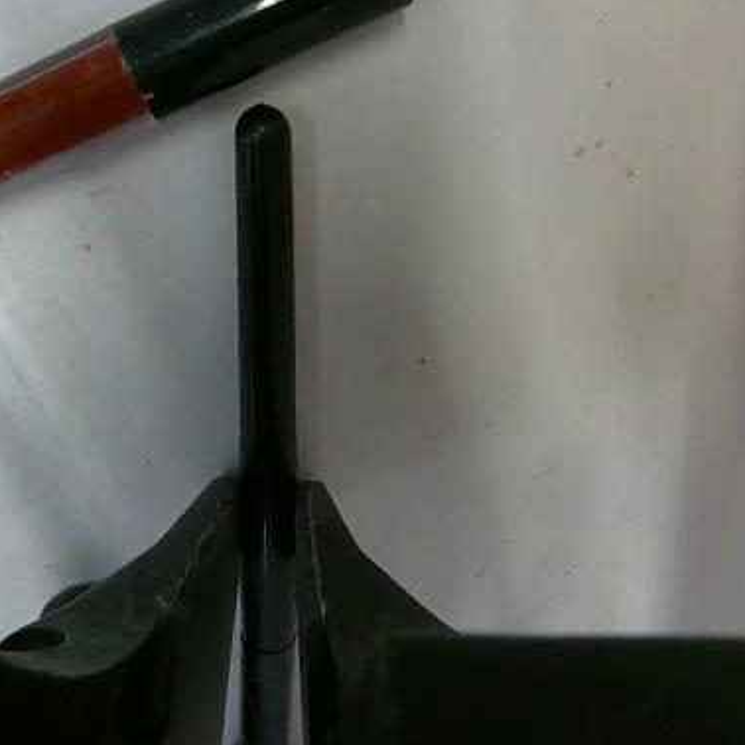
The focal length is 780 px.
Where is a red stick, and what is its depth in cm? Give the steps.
Location: (44, 119)
Opposite edges: (39, 62), (78, 146)
Size in the image = √((78 − 39)² + (146 − 62)²) = 93 px
Actual size ≈ 1.2 cm
Depth = focal length × actual size ÷ size in the image = 780 × 1.2 ÷ 93 = 10.1 cm
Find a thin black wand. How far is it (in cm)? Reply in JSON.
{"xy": [265, 326], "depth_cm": 12.7}
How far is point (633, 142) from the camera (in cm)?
12.2
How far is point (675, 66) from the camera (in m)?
0.117
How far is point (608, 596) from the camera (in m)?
0.172
